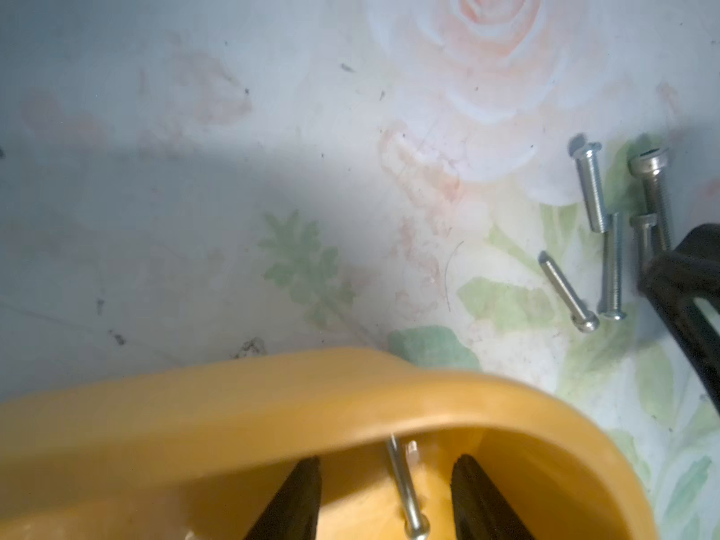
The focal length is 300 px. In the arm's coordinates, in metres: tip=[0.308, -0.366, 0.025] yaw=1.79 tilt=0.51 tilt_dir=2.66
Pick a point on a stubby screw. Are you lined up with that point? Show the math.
Stubby screw: at (612, 255)
Going straight down, the gripper lands at: (377, 444)
Gap right in the image ≈ 0.106 m
Gap up in the image ≈ 0.060 m
Image right, in the arm's axes = (cos(yaw), sin(yaw)) = (cos(1.79), sin(1.79)) = (-0.217, 0.976)
Image up, in the arm's axes = (-sin(yaw), cos(yaw)) = (-0.976, -0.217)
Move = gap right · image right + gap up · image up = 0.106 · (-0.217, 0.976) + 0.060 · (-0.976, -0.217) = (-0.082, 0.090) m
Goal = tip + move = (0.308, -0.366) + (-0.082, 0.090) = (0.226, -0.276) m
Distance to move = √((-0.082)² + 0.090²) = 0.122 m
Lined up (within 0.02 m)? 0.122 ≥ 0.02, so no
